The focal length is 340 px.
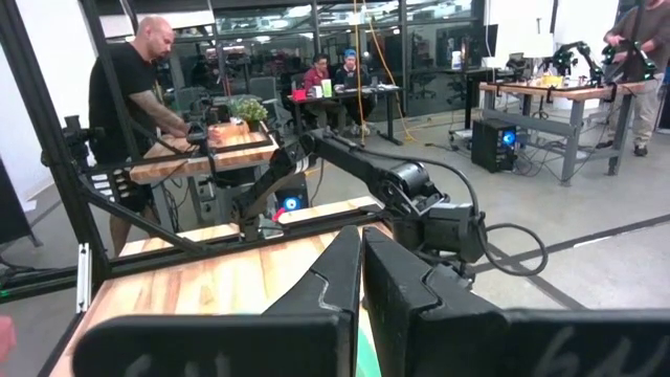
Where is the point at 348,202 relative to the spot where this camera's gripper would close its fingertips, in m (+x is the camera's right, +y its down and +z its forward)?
(0.038, 0.034, 0.994)

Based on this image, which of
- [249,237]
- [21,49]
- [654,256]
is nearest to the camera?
[21,49]

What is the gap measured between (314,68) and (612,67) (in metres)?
3.073

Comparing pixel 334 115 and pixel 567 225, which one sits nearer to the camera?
pixel 567 225

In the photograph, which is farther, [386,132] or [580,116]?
[386,132]

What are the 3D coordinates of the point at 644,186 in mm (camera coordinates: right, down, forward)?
(2694, 5, 2922)

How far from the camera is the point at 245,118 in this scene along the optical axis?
239.0cm

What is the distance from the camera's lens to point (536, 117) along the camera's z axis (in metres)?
3.266

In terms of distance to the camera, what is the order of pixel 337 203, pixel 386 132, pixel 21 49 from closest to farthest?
1. pixel 21 49
2. pixel 337 203
3. pixel 386 132

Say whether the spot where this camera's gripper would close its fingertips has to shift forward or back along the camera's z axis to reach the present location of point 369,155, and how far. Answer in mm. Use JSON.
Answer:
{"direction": "forward", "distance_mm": 430}

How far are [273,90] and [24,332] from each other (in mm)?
3785

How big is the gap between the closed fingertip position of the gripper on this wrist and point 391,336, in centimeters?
3.5

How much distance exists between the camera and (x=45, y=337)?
67.9cm

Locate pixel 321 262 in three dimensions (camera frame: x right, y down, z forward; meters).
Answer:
(-0.003, 0.017, 0.079)

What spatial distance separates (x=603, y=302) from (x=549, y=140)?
6.981ft

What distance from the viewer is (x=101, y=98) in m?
1.778

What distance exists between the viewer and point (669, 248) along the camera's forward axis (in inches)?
83.08

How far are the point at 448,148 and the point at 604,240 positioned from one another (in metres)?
2.352

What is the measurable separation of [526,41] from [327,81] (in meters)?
2.228

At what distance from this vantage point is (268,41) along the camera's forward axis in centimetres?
459.6

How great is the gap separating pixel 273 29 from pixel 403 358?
5.054m

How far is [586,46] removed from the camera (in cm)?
303.1

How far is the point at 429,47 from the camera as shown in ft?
16.072

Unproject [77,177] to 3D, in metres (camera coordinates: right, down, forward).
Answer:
(-0.549, -0.019, 0.729)

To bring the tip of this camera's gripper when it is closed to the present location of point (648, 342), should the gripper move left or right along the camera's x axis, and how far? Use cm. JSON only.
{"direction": "right", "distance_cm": 2.3}

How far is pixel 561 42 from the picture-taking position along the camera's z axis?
3.532 m

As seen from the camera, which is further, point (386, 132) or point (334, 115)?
point (386, 132)
